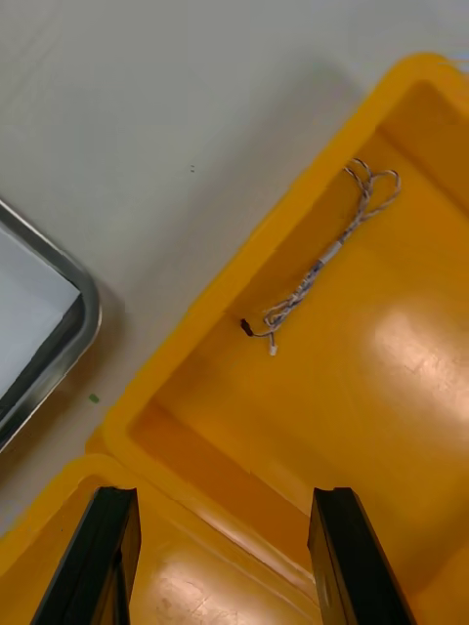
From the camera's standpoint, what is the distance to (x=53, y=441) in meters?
0.309

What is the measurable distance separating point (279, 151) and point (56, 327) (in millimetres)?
213

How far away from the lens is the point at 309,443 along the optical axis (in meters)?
0.316

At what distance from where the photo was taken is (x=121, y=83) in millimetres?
271

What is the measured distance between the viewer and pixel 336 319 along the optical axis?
0.301m

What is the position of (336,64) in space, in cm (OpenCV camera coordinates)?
(8.0, -17.8, 27.5)

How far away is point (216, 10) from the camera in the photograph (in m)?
0.267

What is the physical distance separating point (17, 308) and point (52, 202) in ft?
0.274

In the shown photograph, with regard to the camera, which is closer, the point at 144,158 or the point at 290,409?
the point at 144,158

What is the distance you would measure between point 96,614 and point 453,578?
0.379 m

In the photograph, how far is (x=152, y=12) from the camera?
0.265 metres

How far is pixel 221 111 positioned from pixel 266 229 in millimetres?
112

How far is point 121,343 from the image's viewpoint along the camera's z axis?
0.981 ft

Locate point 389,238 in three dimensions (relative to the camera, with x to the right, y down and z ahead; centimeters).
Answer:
(12.5, -5.6, 29.4)

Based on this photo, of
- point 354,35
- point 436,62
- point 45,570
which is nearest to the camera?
point 436,62

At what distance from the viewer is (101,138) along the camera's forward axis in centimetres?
27.7

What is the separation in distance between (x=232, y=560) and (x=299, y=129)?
1.005 ft

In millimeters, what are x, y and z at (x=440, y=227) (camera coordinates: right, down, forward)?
(164, -66, 294)

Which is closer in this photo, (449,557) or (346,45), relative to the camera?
(346,45)

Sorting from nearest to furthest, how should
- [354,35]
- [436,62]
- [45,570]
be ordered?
[436,62] < [354,35] < [45,570]

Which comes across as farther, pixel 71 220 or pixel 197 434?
pixel 197 434

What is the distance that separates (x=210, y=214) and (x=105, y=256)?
85 mm

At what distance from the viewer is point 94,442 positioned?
307 mm
